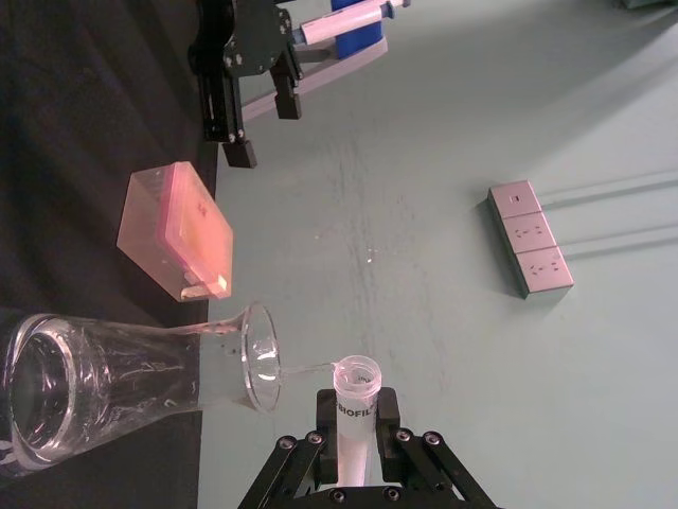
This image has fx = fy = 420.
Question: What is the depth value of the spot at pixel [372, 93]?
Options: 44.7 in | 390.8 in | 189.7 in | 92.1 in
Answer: 44.7 in

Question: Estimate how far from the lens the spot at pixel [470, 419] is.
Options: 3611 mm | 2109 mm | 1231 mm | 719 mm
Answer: 719 mm

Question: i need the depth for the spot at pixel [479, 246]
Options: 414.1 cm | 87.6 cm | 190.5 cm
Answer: 87.6 cm

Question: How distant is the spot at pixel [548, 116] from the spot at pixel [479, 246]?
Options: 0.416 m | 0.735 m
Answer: 0.416 m

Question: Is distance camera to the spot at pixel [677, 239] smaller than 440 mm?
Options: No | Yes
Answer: No

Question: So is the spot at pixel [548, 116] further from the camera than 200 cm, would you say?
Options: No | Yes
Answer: No

